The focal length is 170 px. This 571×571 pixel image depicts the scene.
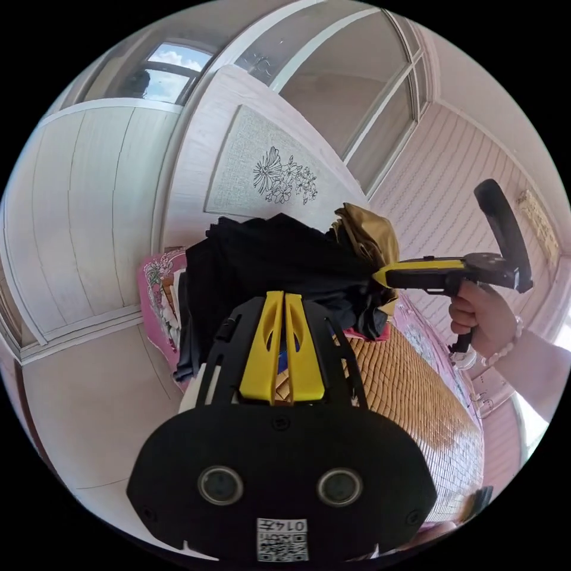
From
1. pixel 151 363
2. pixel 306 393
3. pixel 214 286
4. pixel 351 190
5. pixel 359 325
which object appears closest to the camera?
pixel 306 393

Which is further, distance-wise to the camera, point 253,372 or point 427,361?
point 427,361

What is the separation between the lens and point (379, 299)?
31.6 cm

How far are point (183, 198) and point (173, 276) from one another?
0.21 meters

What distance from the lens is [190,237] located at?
0.44m

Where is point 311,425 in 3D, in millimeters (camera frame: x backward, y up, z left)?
(-45, -45, -7)

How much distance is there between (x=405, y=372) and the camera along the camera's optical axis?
0.53m

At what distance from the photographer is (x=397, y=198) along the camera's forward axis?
56.84 inches

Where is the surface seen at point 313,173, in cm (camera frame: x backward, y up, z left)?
(-63.0, 51.9, -10.7)

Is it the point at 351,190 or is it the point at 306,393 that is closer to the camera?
the point at 306,393

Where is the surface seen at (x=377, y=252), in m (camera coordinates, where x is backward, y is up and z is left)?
(-0.342, 0.086, -0.200)

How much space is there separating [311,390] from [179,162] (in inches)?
19.53

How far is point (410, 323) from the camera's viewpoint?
3.331 ft

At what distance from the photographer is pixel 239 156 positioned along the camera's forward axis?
37.0 centimetres

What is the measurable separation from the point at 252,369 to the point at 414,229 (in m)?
2.06

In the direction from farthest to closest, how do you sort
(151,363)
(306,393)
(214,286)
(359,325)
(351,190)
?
(351,190) → (151,363) → (359,325) → (214,286) → (306,393)

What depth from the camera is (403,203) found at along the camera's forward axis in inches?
55.87

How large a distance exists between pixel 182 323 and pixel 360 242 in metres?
0.41

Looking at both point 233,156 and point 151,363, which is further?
point 151,363

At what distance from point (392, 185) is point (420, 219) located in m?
0.49

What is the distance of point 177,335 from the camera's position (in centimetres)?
28.2

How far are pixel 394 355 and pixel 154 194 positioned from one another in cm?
104.9

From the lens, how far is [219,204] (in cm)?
43.7
